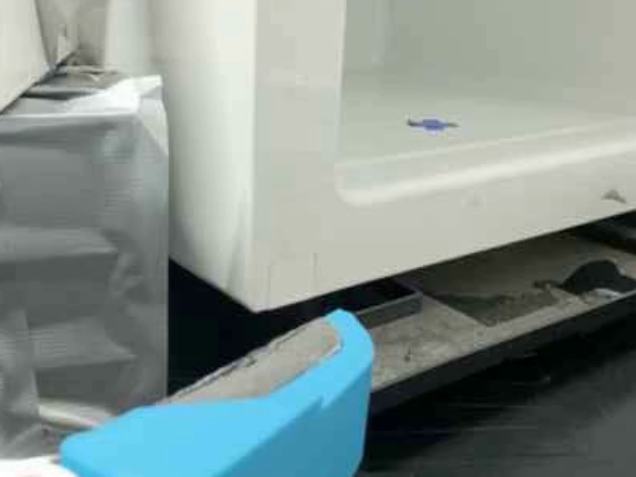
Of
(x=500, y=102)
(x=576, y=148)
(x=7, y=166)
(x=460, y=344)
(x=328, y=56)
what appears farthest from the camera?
(x=500, y=102)

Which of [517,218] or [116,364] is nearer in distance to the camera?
[116,364]

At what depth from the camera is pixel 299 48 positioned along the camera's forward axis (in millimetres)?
207

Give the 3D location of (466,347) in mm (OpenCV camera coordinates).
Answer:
(56, 41, 270)

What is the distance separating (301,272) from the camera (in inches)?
9.30

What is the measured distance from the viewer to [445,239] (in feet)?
0.909

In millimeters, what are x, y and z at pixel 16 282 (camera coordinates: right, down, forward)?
(-87, 13, 195)

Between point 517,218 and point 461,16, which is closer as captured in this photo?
point 517,218

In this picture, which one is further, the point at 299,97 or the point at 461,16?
the point at 461,16

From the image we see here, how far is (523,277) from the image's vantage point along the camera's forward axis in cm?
33.1

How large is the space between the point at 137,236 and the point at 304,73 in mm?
70

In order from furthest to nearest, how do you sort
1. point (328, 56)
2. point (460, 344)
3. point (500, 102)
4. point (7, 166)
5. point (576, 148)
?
point (500, 102)
point (576, 148)
point (460, 344)
point (328, 56)
point (7, 166)

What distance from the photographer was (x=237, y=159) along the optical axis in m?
0.214

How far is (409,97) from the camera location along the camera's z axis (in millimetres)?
429

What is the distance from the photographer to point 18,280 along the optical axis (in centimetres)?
19.5

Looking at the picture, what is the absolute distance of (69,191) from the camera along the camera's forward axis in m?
0.190

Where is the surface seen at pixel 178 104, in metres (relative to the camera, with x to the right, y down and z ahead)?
(-0.047, -0.046, 0.232)

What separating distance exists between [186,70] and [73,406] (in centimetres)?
11.5

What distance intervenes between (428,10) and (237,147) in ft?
1.102

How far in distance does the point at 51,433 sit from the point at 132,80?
0.115 meters

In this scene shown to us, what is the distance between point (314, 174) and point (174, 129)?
0.173ft

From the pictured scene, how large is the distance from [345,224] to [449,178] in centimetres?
5.3

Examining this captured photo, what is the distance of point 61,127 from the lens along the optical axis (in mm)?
183
